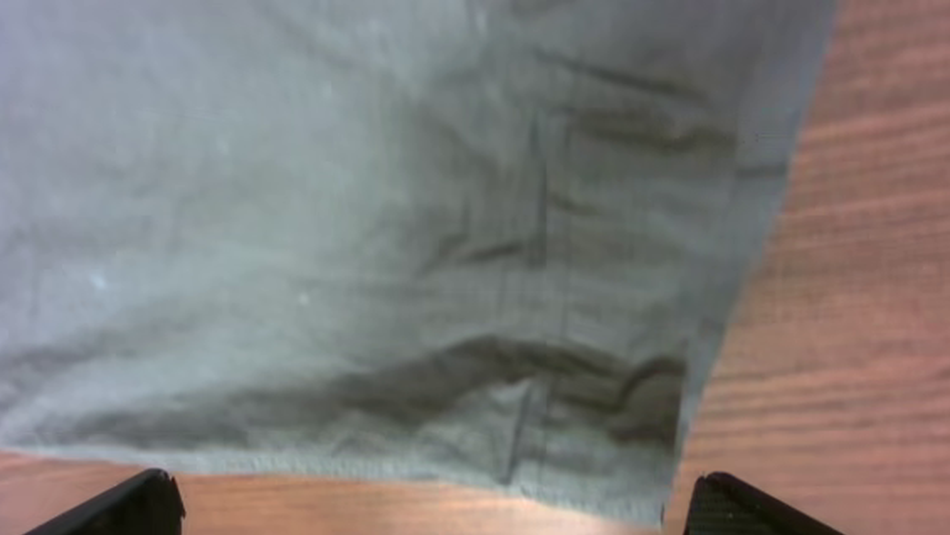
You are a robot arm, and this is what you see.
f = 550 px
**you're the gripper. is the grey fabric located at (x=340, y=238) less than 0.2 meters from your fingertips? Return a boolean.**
True

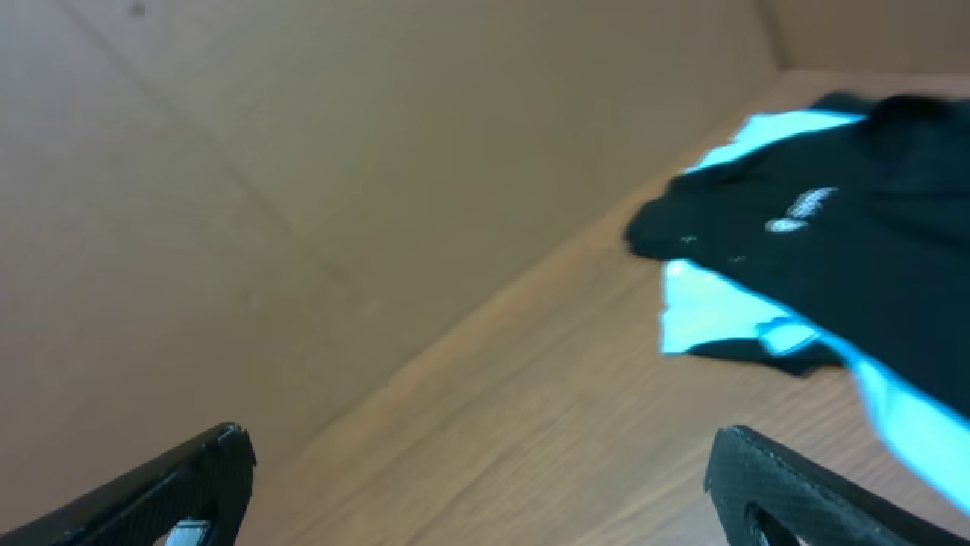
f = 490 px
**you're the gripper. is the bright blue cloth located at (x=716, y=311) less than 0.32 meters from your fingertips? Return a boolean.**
False

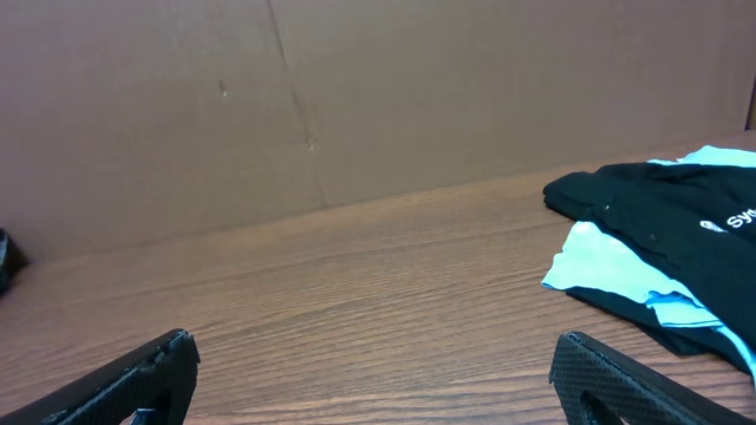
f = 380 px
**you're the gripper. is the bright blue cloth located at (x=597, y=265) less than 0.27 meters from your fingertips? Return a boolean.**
False

